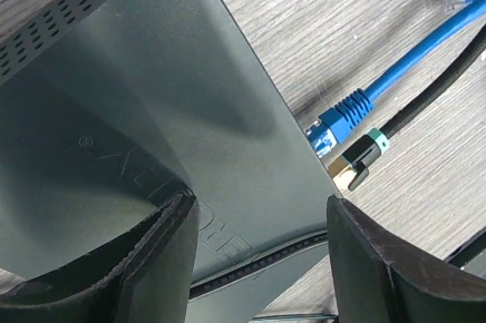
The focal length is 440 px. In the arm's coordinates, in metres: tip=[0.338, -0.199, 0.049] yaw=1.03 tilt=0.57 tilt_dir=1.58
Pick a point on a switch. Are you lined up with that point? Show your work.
Switch: at (113, 135)
Where the gripper would land: (242, 181)
Error right in the image ≈ -0.040 m
Error up in the image ≈ 0.032 m
Image right, in the arm's axes = (cos(yaw), sin(yaw)) = (cos(1.03), sin(1.03)) = (0.515, 0.857)
Image up, in the arm's axes = (-sin(yaw), cos(yaw)) = (-0.857, 0.515)
Move = error right × image right + error up × image up = -0.040 × (0.515, 0.857) + 0.032 × (-0.857, 0.515) = (-0.048, -0.018) m
Goal = tip + move = (0.338, -0.199) + (-0.048, -0.018) = (0.290, -0.217) m
Length of the move = √((-0.048)² + (-0.018)²) = 0.051 m
Lined up (within 0.02 m)? 0.051 ≥ 0.02, so no
